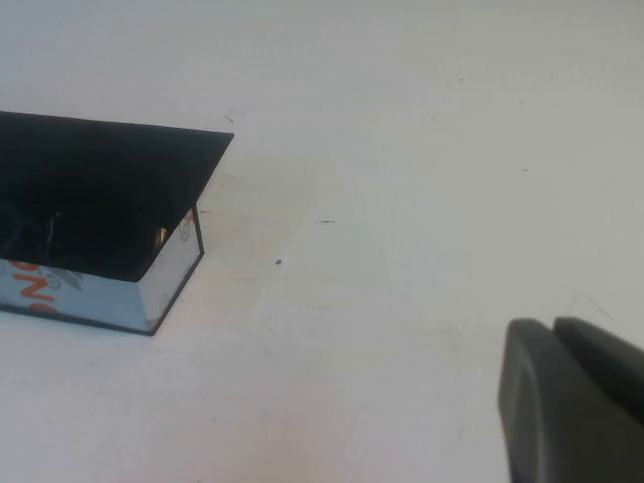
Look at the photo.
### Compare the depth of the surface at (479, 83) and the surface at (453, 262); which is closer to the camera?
The surface at (453, 262)

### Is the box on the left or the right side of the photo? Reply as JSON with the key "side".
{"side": "left"}

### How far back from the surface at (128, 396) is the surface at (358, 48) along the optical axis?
31.7 centimeters

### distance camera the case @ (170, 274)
31.3 centimeters

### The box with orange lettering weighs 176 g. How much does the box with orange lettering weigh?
176 g

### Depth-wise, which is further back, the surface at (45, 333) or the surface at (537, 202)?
The surface at (537, 202)

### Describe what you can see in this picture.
A box with a black top and pale sides with orange lettering sits at the left on a whitish surface with a few scuffs and dark marks. Most of the surface is bare. A dark, blurry shape, probably part of the gripper, shows at the lower right.

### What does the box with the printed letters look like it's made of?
It looks like it's made of cardboard.

